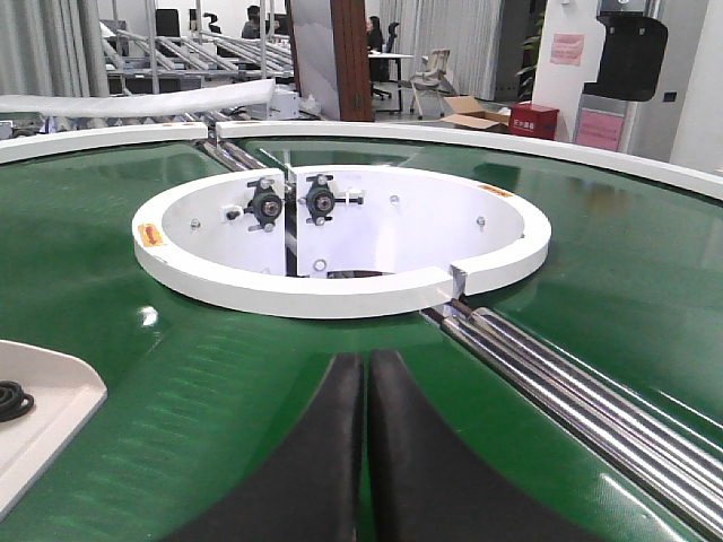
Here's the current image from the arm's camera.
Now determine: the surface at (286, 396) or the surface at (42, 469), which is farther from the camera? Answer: the surface at (286, 396)
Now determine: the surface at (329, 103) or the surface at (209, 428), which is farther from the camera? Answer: the surface at (329, 103)
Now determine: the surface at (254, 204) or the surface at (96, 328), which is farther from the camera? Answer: the surface at (254, 204)
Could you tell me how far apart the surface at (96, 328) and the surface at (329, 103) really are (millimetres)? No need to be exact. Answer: 1740 mm
